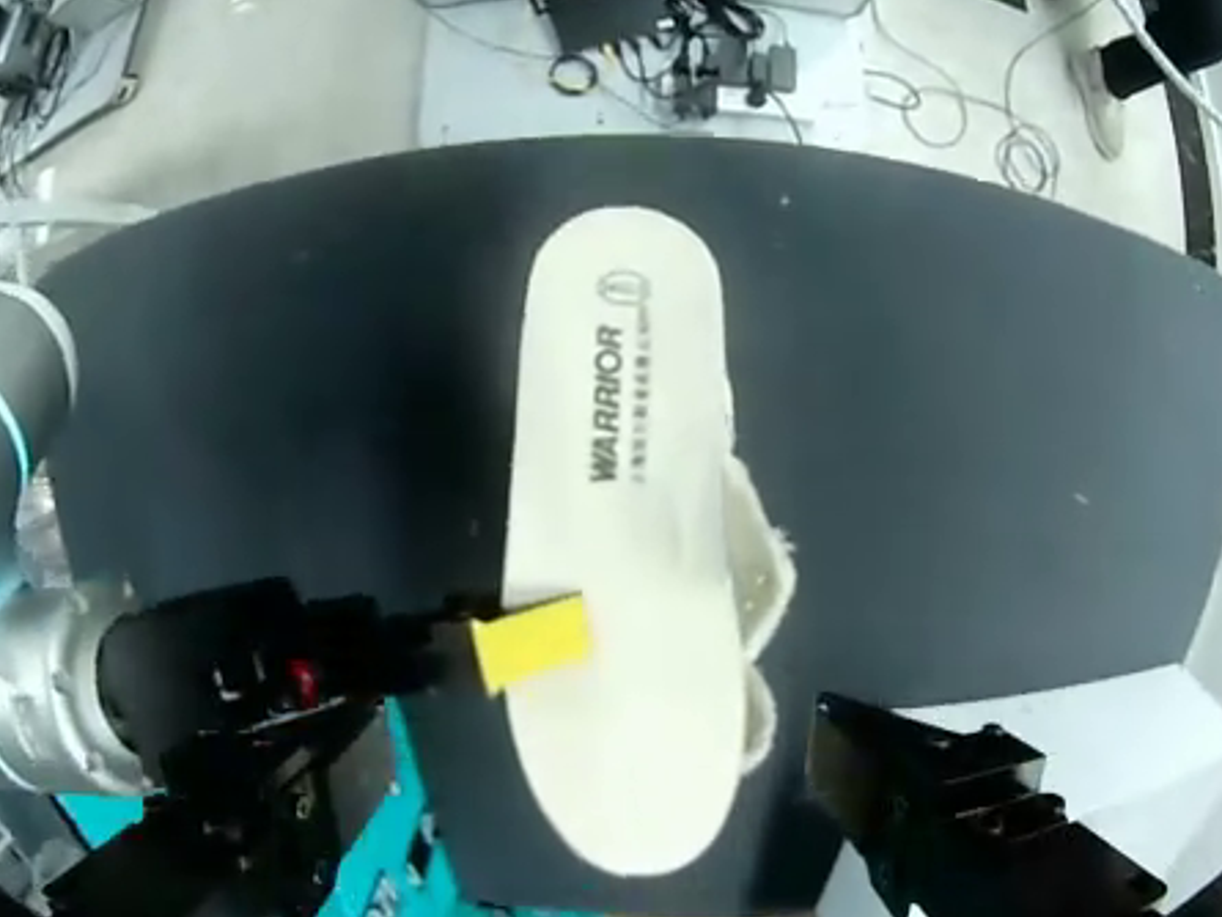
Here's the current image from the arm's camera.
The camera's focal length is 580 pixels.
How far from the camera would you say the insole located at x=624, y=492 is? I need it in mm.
The insole located at x=624, y=492 sits about 188 millimetres away.
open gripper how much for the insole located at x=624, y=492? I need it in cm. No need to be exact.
I'd say 7 centimetres.
